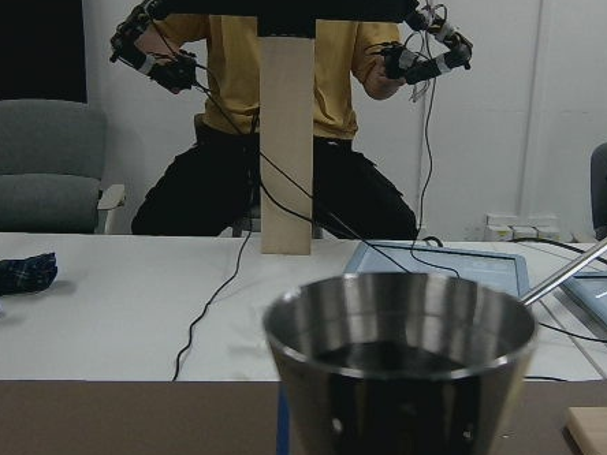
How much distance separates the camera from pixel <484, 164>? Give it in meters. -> The camera is 2.490 meters from pixel <484, 164>.
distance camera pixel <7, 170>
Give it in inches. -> Roughly 84.6 inches from the viewpoint.
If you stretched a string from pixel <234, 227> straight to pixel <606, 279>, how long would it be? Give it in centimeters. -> The distance is about 77.3 centimeters.
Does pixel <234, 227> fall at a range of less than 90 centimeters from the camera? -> No
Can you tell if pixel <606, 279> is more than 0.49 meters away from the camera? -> Yes
